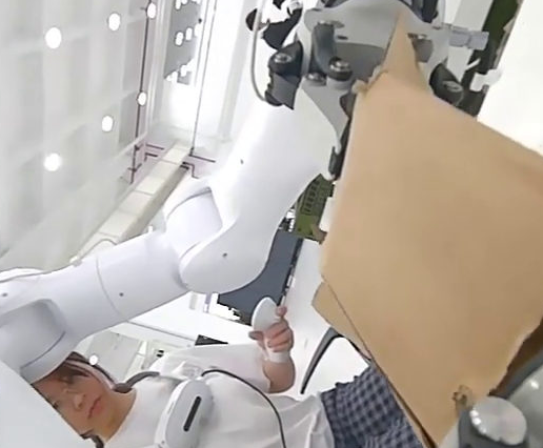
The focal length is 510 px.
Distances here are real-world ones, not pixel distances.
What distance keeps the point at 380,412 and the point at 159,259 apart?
62.1cm

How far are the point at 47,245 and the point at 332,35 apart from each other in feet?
21.225

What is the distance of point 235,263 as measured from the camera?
0.523 meters

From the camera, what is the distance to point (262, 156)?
17.73 inches

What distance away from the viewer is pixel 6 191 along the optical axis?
215.20 inches

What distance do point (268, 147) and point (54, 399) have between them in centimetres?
67.7

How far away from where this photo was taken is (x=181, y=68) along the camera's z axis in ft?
23.191

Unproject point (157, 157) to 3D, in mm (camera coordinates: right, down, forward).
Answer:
(-1675, -960, 7229)

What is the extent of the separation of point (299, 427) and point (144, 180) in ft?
21.208

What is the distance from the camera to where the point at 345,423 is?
39.33 inches

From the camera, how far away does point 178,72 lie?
7080mm

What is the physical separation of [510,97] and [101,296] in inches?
20.20

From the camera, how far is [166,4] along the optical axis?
694.4 cm

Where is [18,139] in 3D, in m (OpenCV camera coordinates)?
(-2.843, -0.954, 5.488)

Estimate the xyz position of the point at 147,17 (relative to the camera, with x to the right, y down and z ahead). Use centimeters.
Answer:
(-175.5, -288.7, 711.0)

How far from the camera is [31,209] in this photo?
5877mm

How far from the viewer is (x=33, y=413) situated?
17.08 inches

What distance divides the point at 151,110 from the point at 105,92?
29.40 inches

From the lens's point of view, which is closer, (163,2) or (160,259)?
(160,259)

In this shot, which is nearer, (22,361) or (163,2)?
(22,361)
